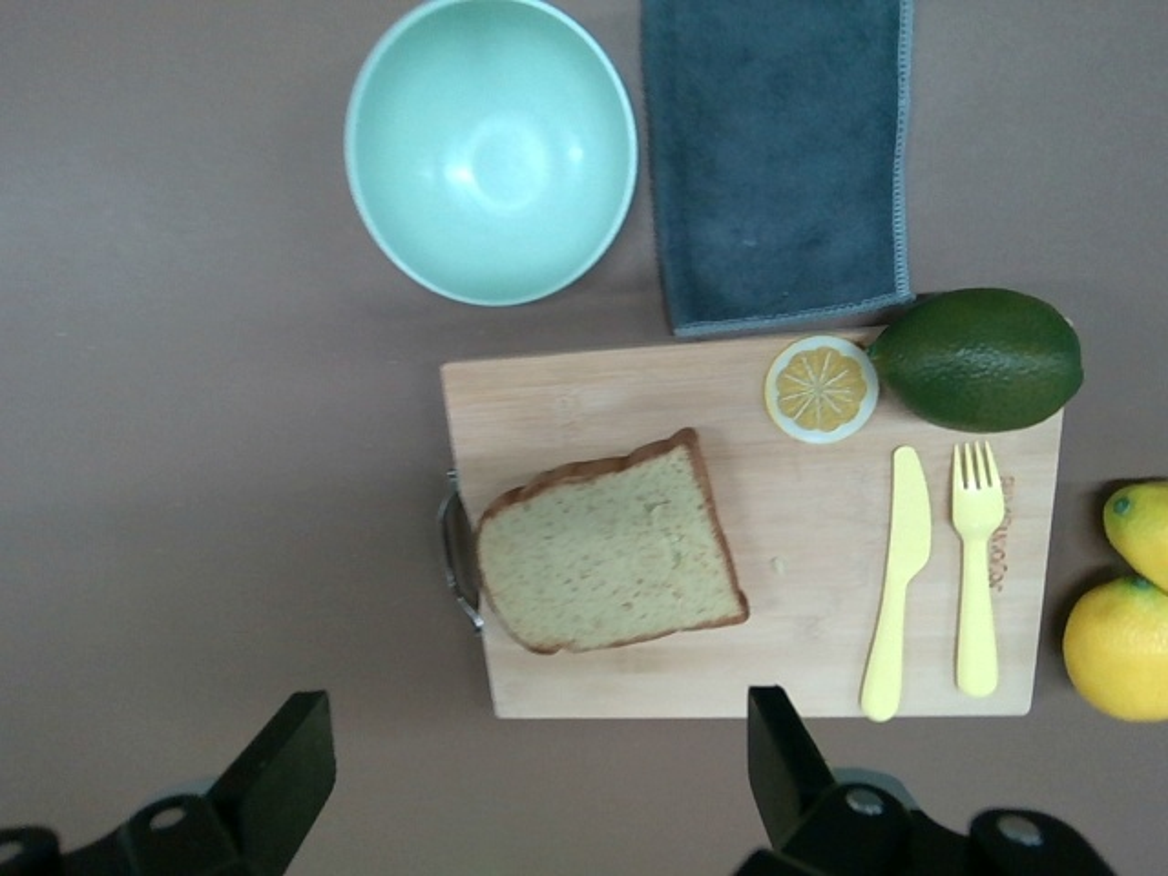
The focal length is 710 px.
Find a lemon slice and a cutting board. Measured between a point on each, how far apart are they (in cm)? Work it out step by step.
Lemon slice: pixel (822, 387), depth ≈ 37.3 cm
Cutting board: pixel (800, 506), depth ≈ 39.8 cm
Gap in the image plane ≈ 6.5 cm
Depth gap = 39.8 - 37.3 = 2.5 cm
Distance = √(gap in the image plane² + depth gap²) = √(6.5² + 2.5²) = 7.0 cm
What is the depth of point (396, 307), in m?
0.399
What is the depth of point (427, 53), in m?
0.325
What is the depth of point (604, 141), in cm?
33.0
